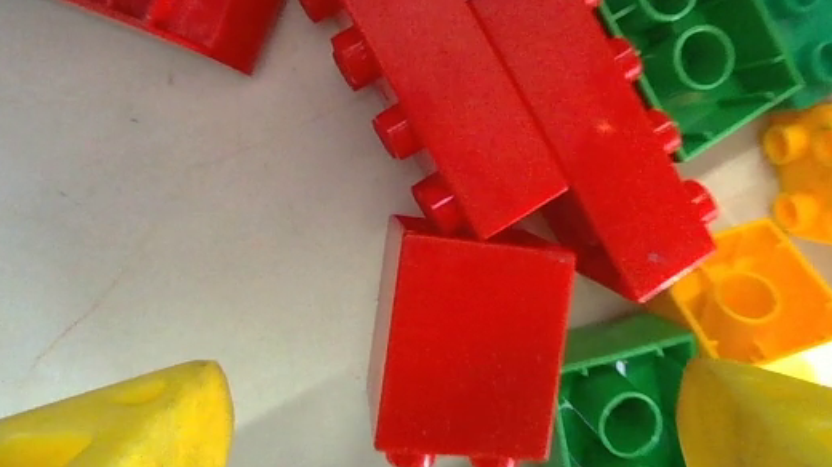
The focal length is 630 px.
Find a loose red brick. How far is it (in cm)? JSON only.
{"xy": [468, 344], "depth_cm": 11.2}
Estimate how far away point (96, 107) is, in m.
0.13
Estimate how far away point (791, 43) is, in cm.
13.4
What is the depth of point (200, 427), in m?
0.09
